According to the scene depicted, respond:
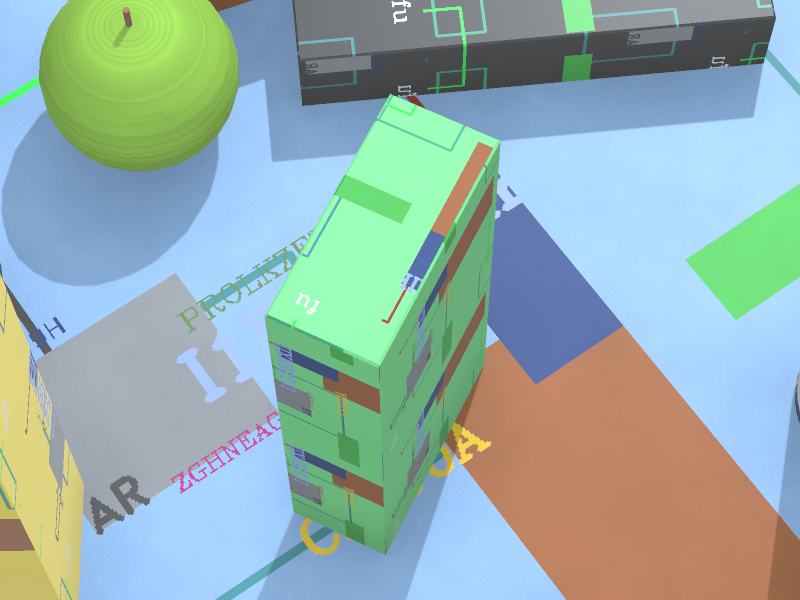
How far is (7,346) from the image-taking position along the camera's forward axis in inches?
26.51

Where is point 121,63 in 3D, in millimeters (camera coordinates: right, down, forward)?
(-103, -87, 828)

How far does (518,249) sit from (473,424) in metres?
0.07

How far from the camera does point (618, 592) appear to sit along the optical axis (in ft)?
2.67

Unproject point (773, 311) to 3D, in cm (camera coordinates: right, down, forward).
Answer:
(14.3, 0.4, 86.0)

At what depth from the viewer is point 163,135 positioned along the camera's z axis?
839 millimetres

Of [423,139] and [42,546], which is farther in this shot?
[42,546]

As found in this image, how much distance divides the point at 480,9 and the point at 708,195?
115 millimetres

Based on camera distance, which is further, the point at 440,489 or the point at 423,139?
the point at 440,489

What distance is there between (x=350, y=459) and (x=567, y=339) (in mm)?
143

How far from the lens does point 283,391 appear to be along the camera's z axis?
2.349 ft

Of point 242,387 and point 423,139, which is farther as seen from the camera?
point 242,387

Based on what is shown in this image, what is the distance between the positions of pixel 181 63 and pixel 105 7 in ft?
0.12

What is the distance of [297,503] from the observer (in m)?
0.81

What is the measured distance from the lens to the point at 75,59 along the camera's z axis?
833 mm

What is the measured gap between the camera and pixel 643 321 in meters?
0.86

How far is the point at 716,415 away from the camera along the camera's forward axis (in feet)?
2.76

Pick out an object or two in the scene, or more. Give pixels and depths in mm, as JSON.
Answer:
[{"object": "box", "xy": [385, 321], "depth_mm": 664}]
